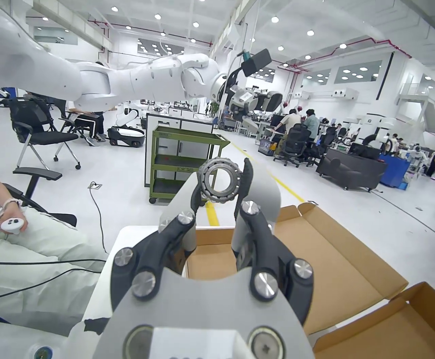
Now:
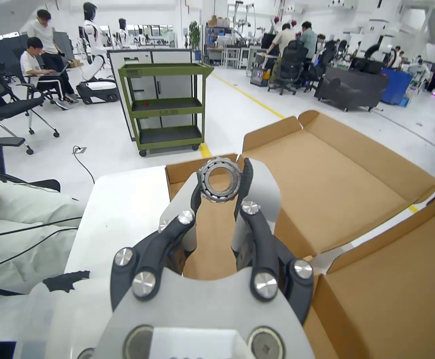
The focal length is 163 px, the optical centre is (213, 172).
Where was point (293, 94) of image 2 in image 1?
[296, 167]
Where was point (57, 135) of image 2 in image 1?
[78, 167]
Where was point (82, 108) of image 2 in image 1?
[107, 147]
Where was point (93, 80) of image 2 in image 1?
[124, 127]
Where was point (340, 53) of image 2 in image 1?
[339, 138]
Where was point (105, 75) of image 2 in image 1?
[135, 124]
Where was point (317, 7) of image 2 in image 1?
[321, 96]
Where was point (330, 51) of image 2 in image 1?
[331, 135]
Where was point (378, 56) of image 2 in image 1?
[375, 144]
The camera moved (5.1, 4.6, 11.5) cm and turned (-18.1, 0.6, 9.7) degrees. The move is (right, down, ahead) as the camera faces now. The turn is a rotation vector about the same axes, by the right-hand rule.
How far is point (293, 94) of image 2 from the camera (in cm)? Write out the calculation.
Same point in image 1: (296, 167)
Lens distortion: small
With the camera's turn undone = (296, 167) rotated by (18.1, -0.6, -9.7) degrees = (293, 98)
Disparity in y = 98 - 94 = 4 px, too small to triangulate
Depth ~ 328.6 cm
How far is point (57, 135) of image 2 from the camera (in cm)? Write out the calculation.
Same point in image 1: (78, 167)
Lens distortion: too large to triangulate
Depth ~ 183.8 cm
